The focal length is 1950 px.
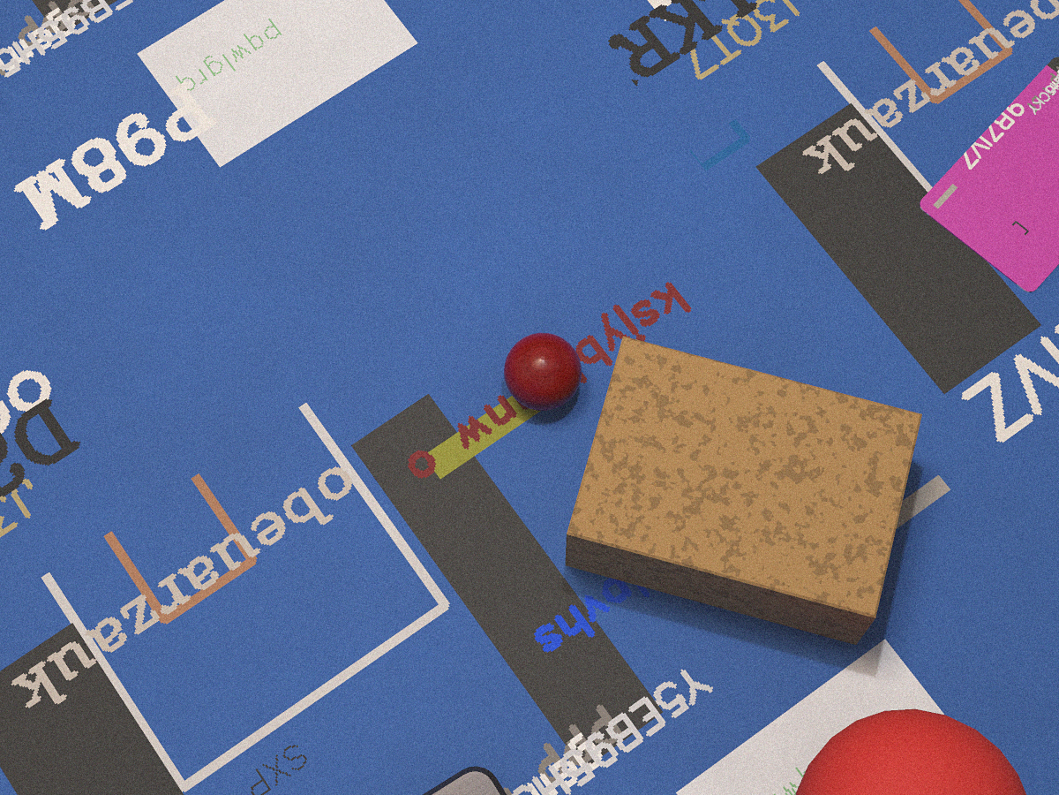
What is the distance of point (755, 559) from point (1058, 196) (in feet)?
0.66

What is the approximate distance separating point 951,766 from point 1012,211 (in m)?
0.23

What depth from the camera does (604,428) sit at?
0.66m

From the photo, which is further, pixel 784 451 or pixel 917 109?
pixel 917 109

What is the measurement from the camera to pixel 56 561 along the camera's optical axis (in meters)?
0.69

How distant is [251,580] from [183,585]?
24 millimetres

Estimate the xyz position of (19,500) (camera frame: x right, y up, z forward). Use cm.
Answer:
(-18.2, -3.7, 69.8)

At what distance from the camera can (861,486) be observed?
65.2 cm

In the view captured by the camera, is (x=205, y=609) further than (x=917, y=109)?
No

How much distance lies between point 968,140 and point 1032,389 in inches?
3.98

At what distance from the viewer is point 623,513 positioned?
64.9 cm

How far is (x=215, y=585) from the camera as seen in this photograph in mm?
687

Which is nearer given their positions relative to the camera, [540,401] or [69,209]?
[540,401]

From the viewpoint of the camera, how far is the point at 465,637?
0.68 meters

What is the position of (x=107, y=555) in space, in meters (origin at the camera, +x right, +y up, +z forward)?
(-0.149, -0.056, 0.691)

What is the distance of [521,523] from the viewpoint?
694mm

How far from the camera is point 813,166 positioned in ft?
2.42

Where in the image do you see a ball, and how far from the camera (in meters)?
[543, 371], 0.684 meters
